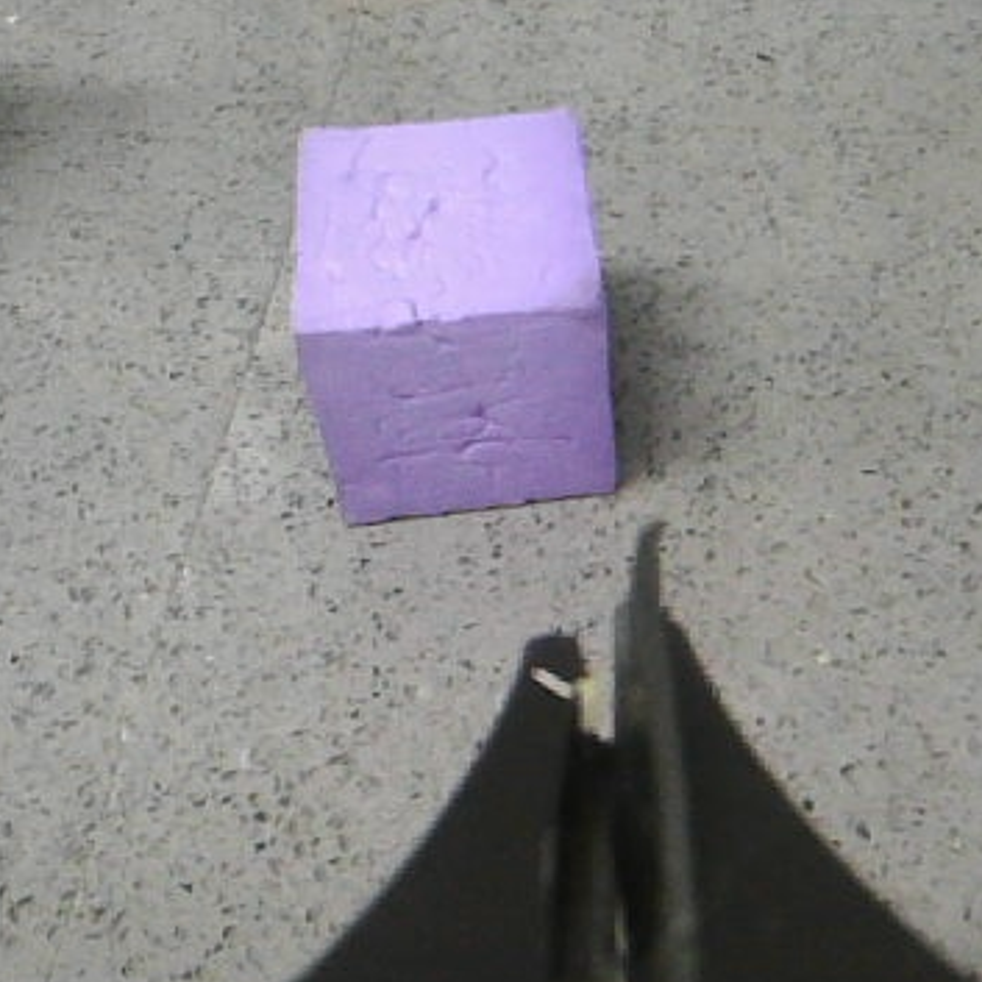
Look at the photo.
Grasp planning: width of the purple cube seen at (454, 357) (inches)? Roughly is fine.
2in.
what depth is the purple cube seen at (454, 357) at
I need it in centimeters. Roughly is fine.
26cm.
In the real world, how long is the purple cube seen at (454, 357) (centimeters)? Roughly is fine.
8cm.
